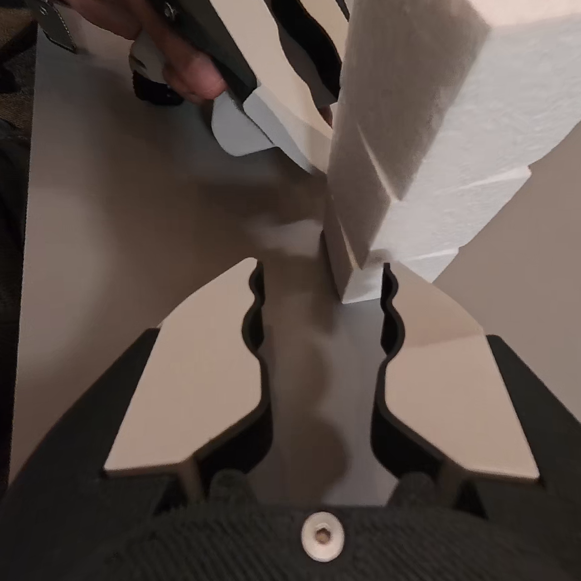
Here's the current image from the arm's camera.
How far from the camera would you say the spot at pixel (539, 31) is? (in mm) 60 mm
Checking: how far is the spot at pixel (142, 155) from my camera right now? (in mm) 230 mm
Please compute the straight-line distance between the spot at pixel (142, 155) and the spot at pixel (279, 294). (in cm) 12 cm
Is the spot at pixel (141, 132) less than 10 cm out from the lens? no
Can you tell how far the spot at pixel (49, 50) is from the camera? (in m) 0.26 m
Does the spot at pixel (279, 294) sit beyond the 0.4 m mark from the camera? no
